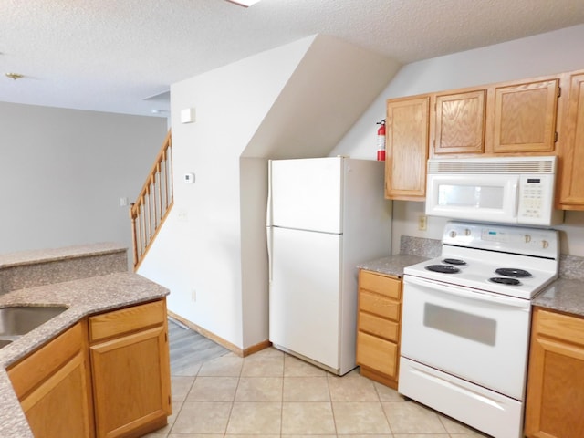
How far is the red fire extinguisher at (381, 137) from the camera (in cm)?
300.6
